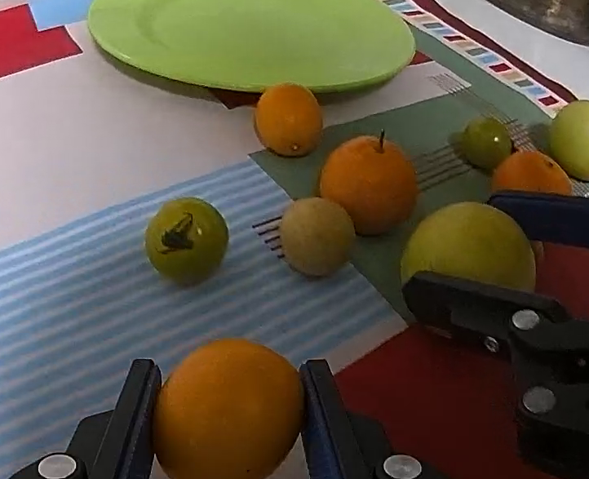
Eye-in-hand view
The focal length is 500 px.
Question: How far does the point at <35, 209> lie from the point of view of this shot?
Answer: 7.5 inches

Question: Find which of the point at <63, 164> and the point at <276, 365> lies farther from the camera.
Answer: The point at <63, 164>

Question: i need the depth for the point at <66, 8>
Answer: 12.2 inches

